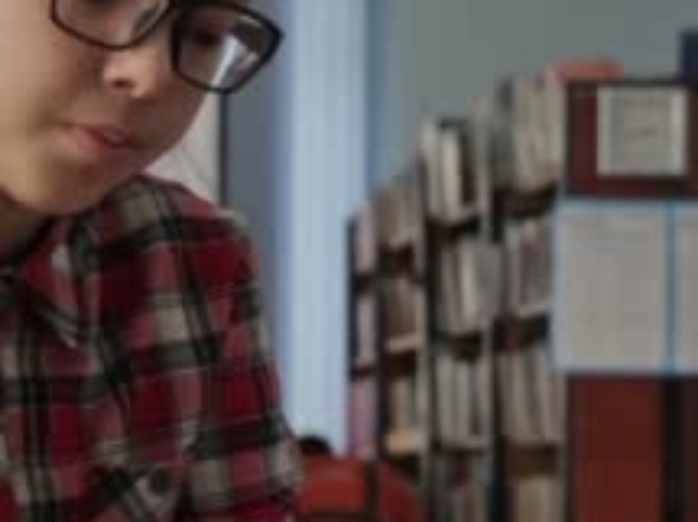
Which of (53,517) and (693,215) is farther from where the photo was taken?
(693,215)

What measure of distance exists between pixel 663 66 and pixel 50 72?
12099 millimetres

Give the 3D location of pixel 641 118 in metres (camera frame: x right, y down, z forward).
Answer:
(0.77, -0.38, 7.69)

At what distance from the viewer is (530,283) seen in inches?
351

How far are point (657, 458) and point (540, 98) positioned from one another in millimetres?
1166

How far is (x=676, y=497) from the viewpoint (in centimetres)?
799

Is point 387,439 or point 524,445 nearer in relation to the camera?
point 524,445

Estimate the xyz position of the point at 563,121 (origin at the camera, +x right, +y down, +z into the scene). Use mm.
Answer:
(571, -372, 7757)

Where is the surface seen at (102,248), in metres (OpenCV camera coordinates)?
(-0.13, -0.01, 1.53)

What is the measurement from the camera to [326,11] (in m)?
13.4

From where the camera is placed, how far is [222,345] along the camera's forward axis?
1.56 m

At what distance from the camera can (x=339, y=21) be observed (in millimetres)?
13392

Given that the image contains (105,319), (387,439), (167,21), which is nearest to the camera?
(167,21)

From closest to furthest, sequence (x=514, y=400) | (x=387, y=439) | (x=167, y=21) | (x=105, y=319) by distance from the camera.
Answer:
(x=167, y=21)
(x=105, y=319)
(x=514, y=400)
(x=387, y=439)

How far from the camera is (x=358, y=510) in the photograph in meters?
7.33

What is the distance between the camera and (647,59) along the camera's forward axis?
1331 cm

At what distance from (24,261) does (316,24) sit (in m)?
12.0

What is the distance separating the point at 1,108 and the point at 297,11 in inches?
477

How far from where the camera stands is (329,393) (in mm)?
13187

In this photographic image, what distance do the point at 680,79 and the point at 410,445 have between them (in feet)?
11.8

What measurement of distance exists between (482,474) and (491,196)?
3.41ft

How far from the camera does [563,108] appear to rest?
7762 millimetres
